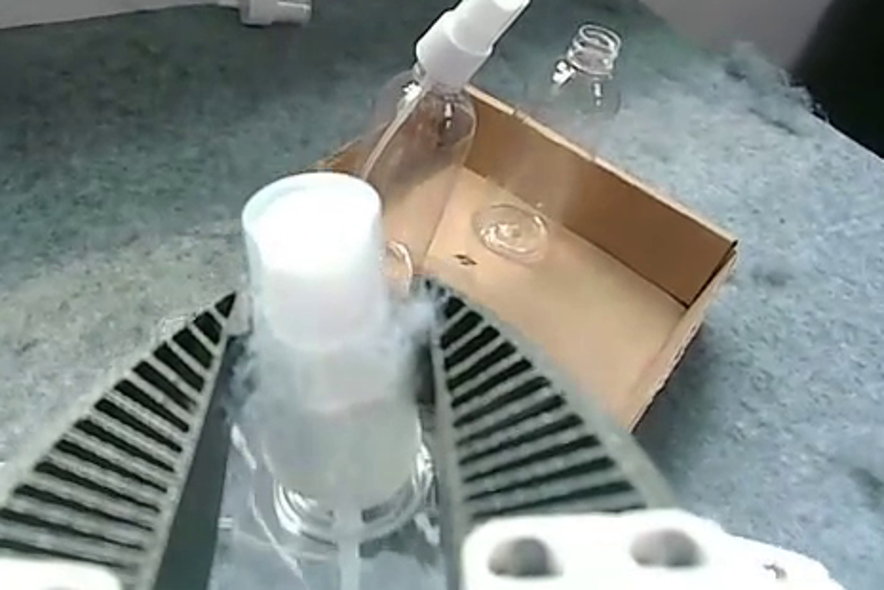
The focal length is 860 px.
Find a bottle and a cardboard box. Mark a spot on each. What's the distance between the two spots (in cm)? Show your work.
Bottle: at (417, 145), depth ≈ 32.0 cm
Cardboard box: at (628, 278), depth ≈ 41.0 cm
Difference across the image ≈ 12.6 cm
Depth difference = 41.0 - 32.0 = 9.0 cm
Straight-line distance = sqrt(difference across the image^2 + depth difference^2) = sqrt(12.6^2 + 9.0^2) = 15.5 cm
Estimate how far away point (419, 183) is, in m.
0.33
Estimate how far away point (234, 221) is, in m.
0.39
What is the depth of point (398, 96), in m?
0.32
